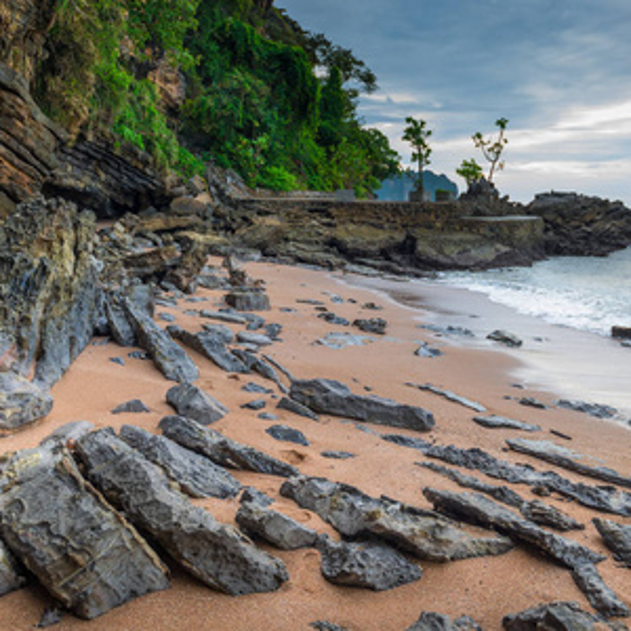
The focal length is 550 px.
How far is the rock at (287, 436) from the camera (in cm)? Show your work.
Edges: (265, 430), (307, 439)
Actual size ≈ 34.1 cm
Size in pixels = √((307 − 265)² + (439 − 430)²) = 43 px
Depth = focal length × actual size ÷ size in pixels = 550 × 34.1 ÷ 43 = 436.2 cm
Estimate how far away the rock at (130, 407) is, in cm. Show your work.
Edges: (111, 410), (149, 408)
Actual size ≈ 29.3 cm
Size in pixels = √((149 − 111)² + (410 − 408)²) = 38 px
Depth = focal length × actual size ÷ size in pixels = 550 × 29.3 ÷ 38 = 424.1 cm
